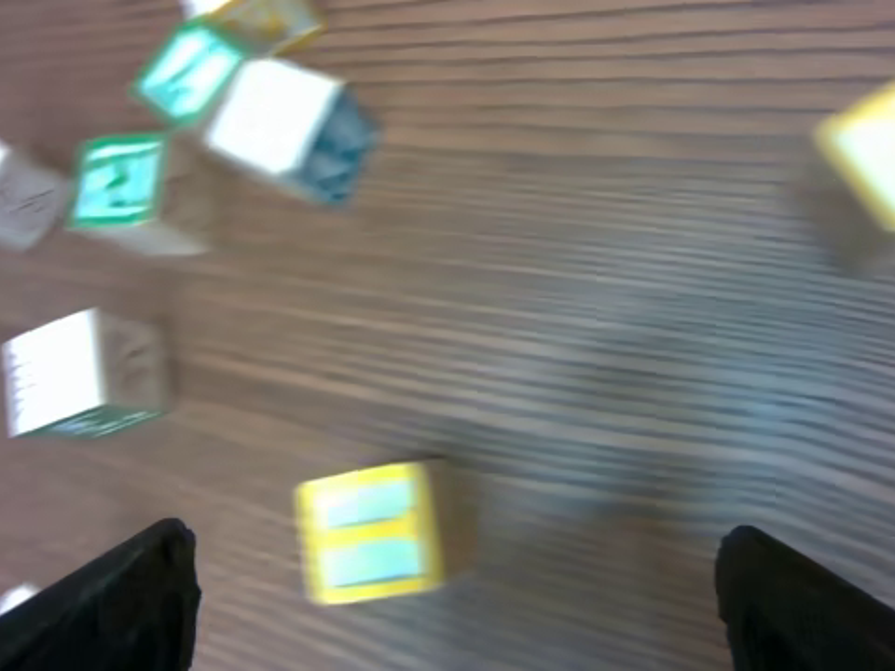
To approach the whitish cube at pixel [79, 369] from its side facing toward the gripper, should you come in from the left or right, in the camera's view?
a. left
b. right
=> b
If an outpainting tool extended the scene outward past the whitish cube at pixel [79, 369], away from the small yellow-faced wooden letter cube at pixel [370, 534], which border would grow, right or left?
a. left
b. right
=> a
